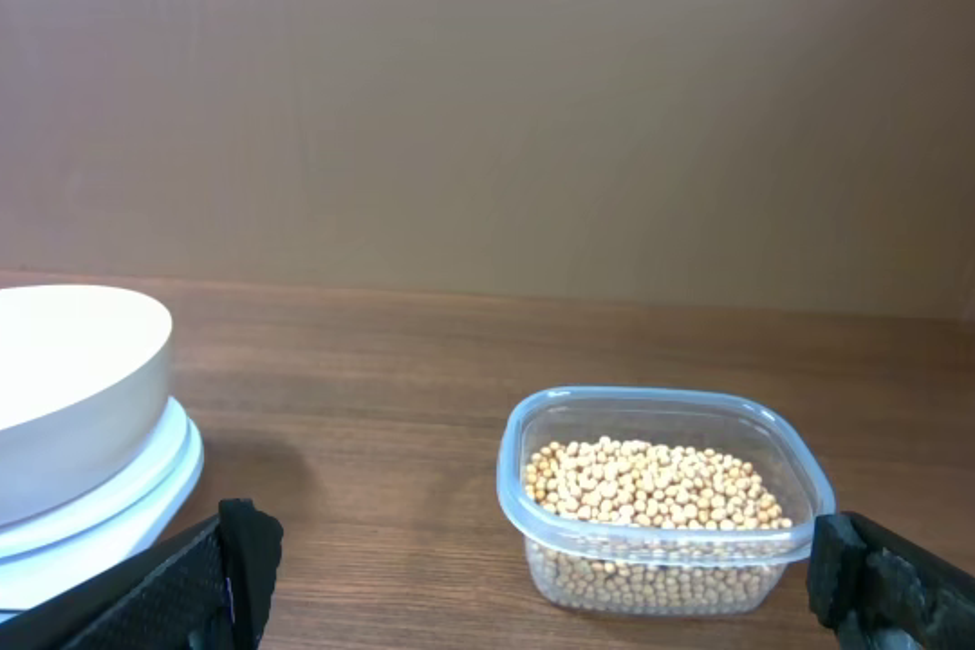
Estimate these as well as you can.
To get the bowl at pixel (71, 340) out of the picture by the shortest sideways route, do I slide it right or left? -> Left.
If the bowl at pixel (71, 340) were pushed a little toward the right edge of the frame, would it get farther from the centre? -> No.
